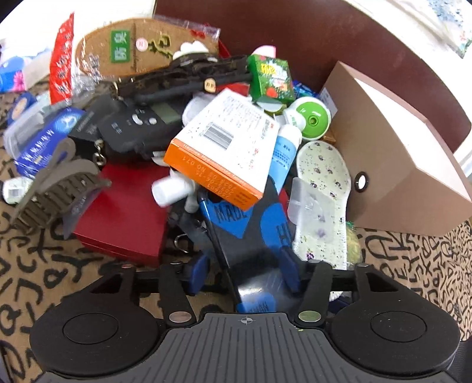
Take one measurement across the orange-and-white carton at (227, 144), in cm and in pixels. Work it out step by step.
True span: about 6.8 cm
Edges: (190, 121), (269, 170)
Span in the image = sqrt((269 - 190)^2 + (170 - 121)^2) = 93 px
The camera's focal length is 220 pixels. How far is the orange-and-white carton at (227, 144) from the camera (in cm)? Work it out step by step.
Distance = focal length * true span / span in the image = 220 * 6.8 / 93 = 16.1 cm
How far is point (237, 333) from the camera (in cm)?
5.4
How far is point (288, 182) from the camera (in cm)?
22.0
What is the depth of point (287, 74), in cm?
25.4
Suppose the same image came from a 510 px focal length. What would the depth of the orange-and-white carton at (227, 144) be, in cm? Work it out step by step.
Distance = focal length * true span / span in the image = 510 * 6.8 / 93 = 37.3 cm
